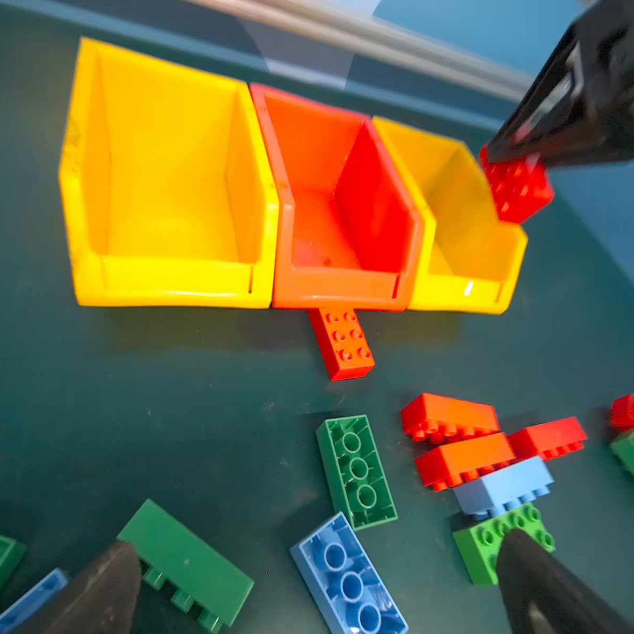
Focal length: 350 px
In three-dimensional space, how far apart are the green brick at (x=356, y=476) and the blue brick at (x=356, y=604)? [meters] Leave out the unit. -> 0.061
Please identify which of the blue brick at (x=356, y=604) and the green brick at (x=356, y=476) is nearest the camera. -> blue brick
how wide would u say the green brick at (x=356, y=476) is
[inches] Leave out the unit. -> 1.4
